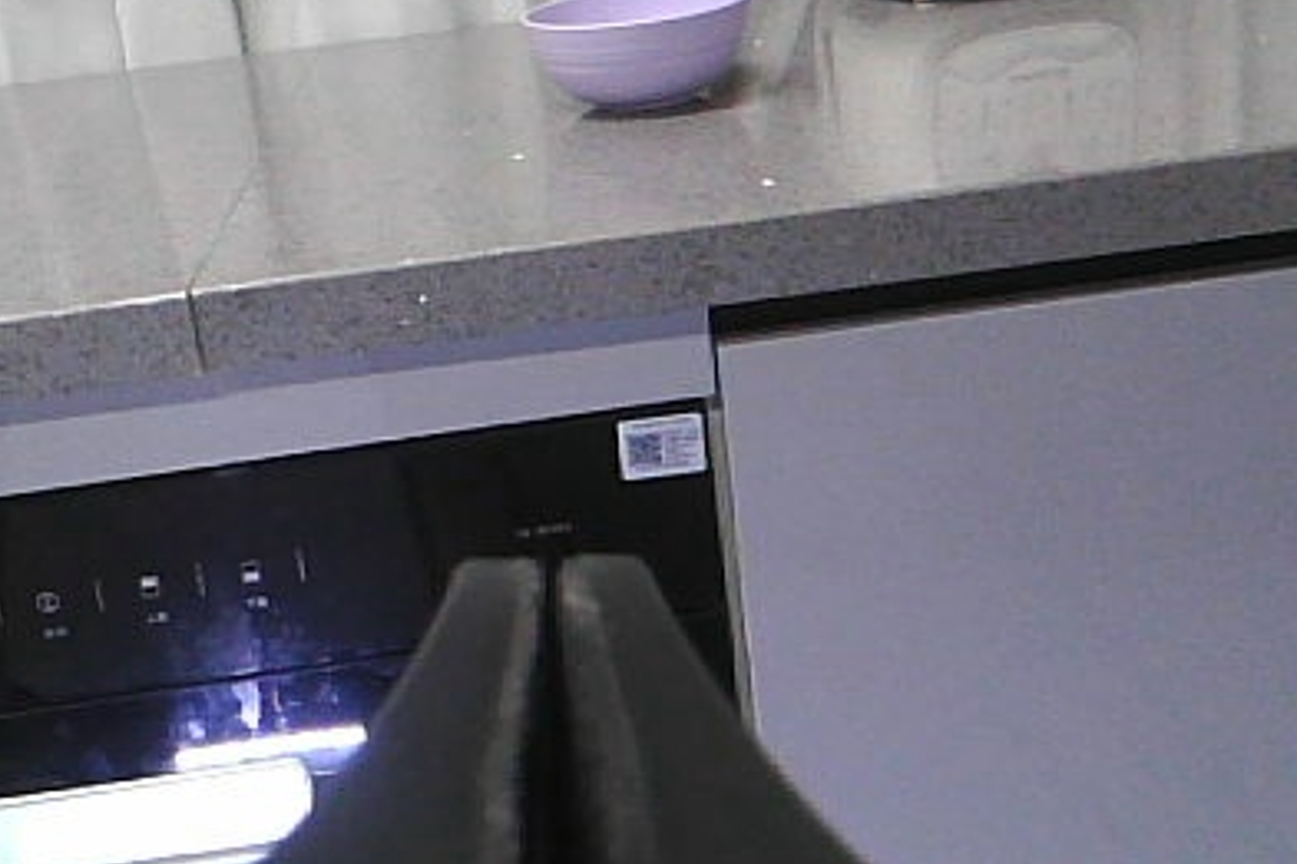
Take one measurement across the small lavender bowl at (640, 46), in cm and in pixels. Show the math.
Physical size ≈ 11.3 cm
Edge pixels: (536, 55), (738, 38)
Size in pixels = √((738 − 536)² + (55 − 38)²) = 203 px
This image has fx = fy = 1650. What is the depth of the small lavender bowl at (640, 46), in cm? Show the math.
Depth = focal length × physical size ÷ size in pixels = 1650 × 11.3 ÷ 203 = 91.8 cm
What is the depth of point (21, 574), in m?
0.776
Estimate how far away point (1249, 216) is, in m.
0.737
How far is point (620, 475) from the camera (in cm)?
77.7
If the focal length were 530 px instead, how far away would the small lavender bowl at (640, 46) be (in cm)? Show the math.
Depth = focal length × physical size ÷ size in pixels = 530 × 11.3 ÷ 203 = 29.5 cm
